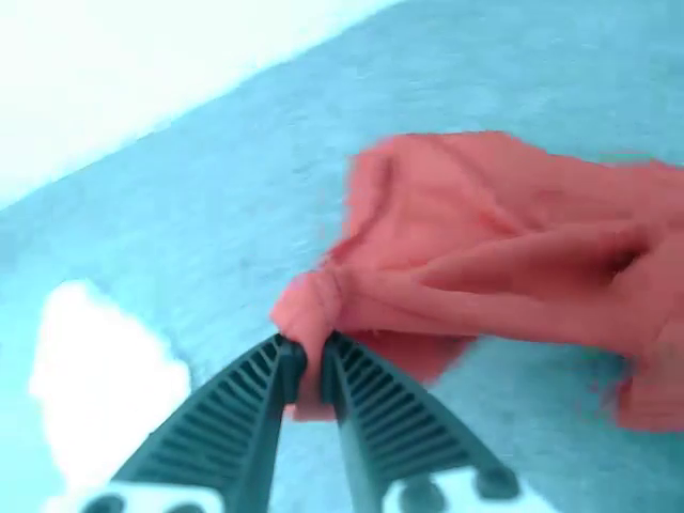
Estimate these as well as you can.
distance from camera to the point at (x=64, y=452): 398 mm
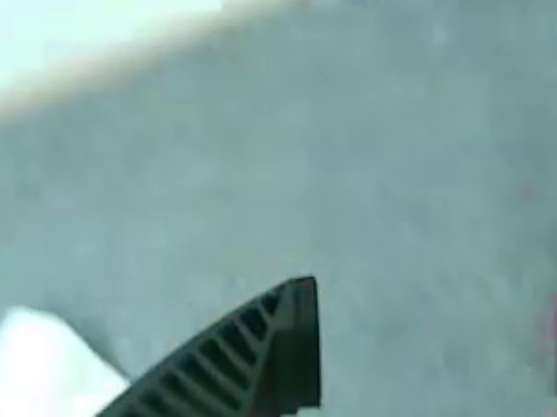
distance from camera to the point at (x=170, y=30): 467 mm
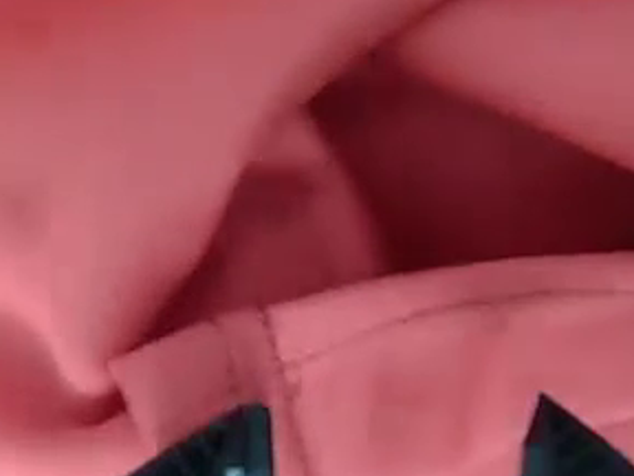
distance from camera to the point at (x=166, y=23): 117 mm
